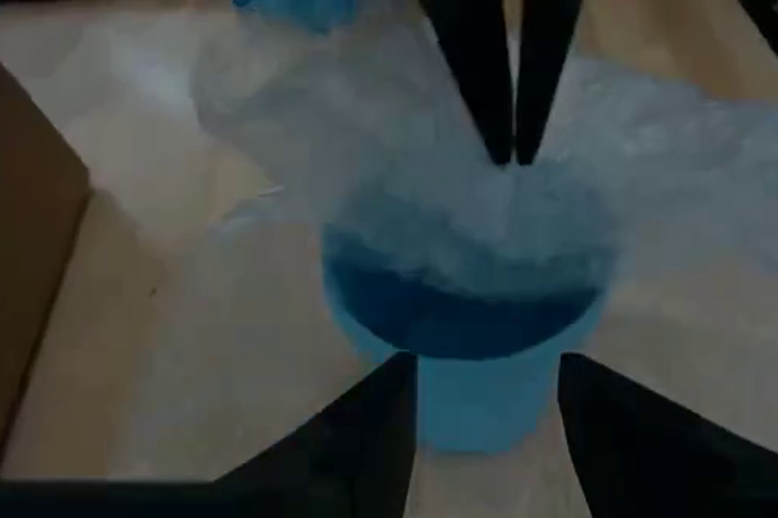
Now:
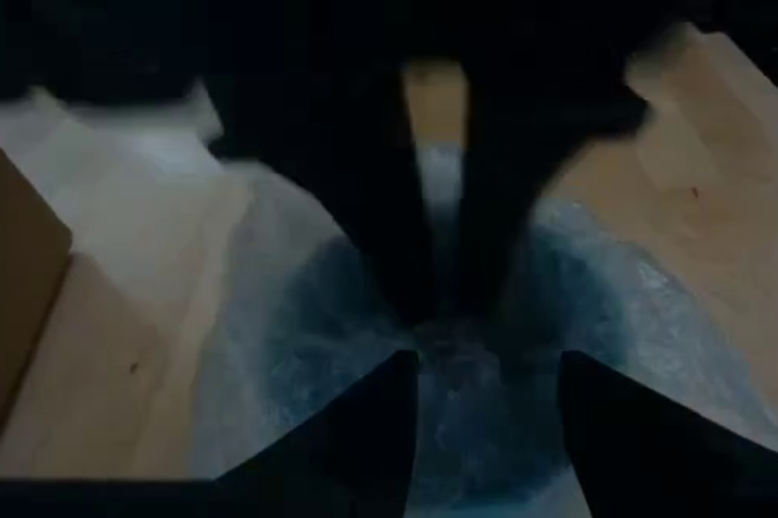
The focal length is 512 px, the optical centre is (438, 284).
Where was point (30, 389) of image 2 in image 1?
[61, 308]
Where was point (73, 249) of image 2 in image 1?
[90, 185]
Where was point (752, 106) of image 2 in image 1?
[744, 63]
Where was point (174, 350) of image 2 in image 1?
[188, 278]
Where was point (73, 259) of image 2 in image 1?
[91, 195]
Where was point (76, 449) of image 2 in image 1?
[105, 361]
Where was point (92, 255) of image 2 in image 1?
[109, 191]
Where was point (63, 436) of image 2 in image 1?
[93, 350]
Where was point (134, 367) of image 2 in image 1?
[153, 292]
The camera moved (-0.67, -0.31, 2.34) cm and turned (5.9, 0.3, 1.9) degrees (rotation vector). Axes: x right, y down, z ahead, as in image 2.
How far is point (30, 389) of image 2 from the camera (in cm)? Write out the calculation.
Same point in image 1: (61, 308)
Lens distortion: small
With the camera's turn undone = (61, 308) rotated by (-5.9, -0.3, -1.9) degrees = (54, 374)
Parallax in x = 54 - 30 = 24 px
Pixels from centre = 54 - 438 = -384 px
Depth = (focal length · move right - pixels from centre · move ahead) / parallax = (512 · (-0.67) - (-384) · 2.34) / 24 = (-343.04 - (-898.56)) / 24 = 555.52 / 24 = 23.1 cm
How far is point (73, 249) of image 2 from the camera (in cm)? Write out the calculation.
Same point in image 1: (90, 185)
Lens distortion: small
With the camera's turn undone = (90, 185) rotated by (-5.9, -0.3, -1.9) degrees = (89, 250)
Parallax in x = 89 - 73 = 16 px
Pixels from centre = 89 - 438 = -349 px
Depth = (focal length · move right - pixels from centre · move ahead) / parallax = (512 · (-0.67) - (-349) · 2.34) / 16 = (-343.04 - (-816.66)) / 16 = 473.62 / 16 = 29.6 cm
